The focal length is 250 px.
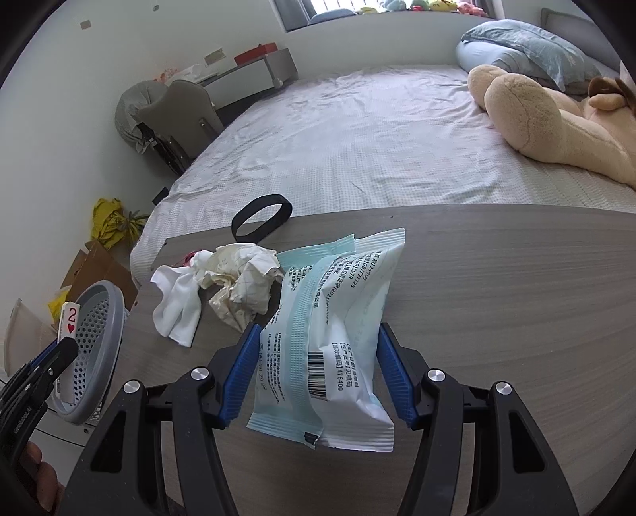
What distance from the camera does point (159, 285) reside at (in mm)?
208

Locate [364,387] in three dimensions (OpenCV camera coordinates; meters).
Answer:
(0.018, 0.048, 0.086)

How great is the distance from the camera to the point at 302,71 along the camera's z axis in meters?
1.248

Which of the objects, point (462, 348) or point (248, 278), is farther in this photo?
point (248, 278)

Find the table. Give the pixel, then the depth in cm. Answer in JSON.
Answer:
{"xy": [497, 278], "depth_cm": 15.2}

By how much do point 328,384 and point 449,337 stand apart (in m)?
0.103

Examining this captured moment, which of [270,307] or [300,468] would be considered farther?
[270,307]

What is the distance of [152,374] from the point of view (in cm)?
19.4

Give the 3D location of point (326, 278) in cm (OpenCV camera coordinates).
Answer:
(0.4, 0.6, 11.1)

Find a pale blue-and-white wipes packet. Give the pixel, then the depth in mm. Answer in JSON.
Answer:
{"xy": [330, 302], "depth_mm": 105}

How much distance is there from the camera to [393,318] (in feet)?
0.540

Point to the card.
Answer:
(71, 324)

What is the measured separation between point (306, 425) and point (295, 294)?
0.198ft

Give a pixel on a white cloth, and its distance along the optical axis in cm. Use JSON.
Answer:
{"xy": [178, 302], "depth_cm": 21.9}

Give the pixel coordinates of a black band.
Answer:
[262,216]

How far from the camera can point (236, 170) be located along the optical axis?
0.611m

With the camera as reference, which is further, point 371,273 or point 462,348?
point 462,348

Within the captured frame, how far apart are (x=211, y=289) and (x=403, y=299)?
18.5 centimetres

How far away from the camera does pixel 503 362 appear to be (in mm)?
118

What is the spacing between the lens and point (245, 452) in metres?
0.132

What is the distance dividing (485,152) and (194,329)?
58.6cm

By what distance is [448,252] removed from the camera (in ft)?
0.591
